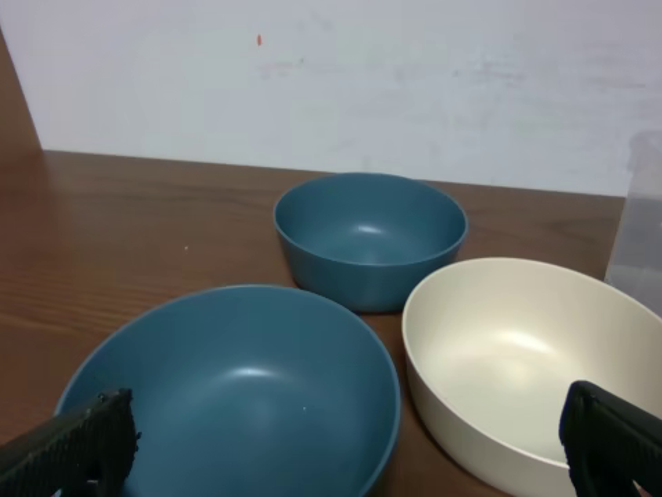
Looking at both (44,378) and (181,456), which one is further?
(44,378)

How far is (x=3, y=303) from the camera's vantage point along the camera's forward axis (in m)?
0.382

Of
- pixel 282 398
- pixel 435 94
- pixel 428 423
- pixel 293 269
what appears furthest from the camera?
pixel 435 94

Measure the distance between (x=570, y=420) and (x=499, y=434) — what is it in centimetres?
21.0

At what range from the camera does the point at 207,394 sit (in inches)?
11.55

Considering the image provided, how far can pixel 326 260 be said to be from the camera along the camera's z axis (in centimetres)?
33.7

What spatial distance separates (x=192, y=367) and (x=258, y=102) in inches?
15.84

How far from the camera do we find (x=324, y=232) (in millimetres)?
461

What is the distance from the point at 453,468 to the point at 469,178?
1.379 ft

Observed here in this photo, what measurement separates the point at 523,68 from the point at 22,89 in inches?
26.55

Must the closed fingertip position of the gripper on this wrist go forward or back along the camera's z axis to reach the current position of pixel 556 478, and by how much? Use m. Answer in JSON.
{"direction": "forward", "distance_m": 0.104}

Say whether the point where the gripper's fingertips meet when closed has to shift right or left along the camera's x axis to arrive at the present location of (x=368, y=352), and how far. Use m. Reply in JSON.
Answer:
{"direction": "right", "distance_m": 0.021}

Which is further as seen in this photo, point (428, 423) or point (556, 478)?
point (428, 423)

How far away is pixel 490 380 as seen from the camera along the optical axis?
12.38 inches

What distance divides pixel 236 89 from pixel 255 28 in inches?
3.17

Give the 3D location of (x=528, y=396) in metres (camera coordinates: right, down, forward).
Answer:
(0.135, 0.101, 0.302)

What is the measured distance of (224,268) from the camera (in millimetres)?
428

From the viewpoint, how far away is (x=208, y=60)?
57.2cm

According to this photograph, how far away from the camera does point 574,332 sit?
0.317 m

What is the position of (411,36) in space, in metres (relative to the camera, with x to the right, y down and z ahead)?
(0.094, -0.245, 0.516)

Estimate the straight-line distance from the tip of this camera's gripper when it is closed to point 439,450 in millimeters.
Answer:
204

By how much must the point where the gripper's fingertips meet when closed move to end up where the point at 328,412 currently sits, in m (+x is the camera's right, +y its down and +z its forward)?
(-0.002, 0.069, 0.187)

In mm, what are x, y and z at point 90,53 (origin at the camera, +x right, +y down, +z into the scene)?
(-320, -260, 597)

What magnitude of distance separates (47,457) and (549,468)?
0.663 ft

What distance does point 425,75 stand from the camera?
53.5cm

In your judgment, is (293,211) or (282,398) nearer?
(282,398)

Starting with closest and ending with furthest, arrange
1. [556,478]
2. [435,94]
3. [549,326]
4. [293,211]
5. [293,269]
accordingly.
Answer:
[556,478]
[549,326]
[293,269]
[293,211]
[435,94]
